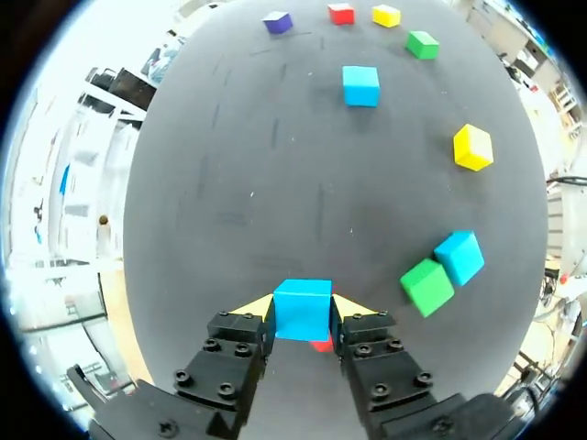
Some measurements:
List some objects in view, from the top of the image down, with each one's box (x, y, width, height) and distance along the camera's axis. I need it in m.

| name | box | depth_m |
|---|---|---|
| green cube | [400, 258, 54, 59] | 0.111 |
| red cube | [310, 335, 24, 18] | 0.125 |

